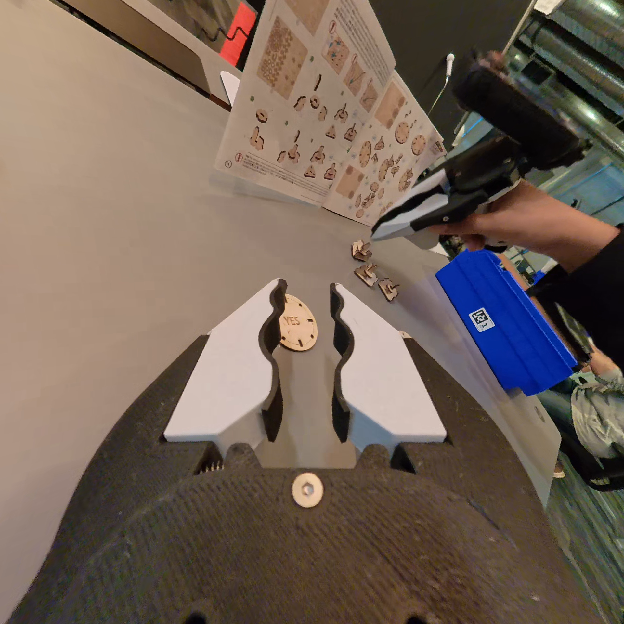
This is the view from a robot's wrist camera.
If I'm looking through this camera, how far away is the blue bin at (506,337)? Round it. Answer: Roughly 48 cm.
If I'm looking through this camera, how far away is the spot at (80,292)? Round it. Answer: Roughly 13 cm.
If I'm looking through this camera, how far away is the spot at (184,155)? Round it. Answer: Roughly 24 cm.
If I'm looking through this camera, how far away is the spot at (184,38)? Round it. Answer: Roughly 37 cm.
If I'm looking through this camera, how far away is the spot at (608,617)? Round it. Answer: Roughly 177 cm.
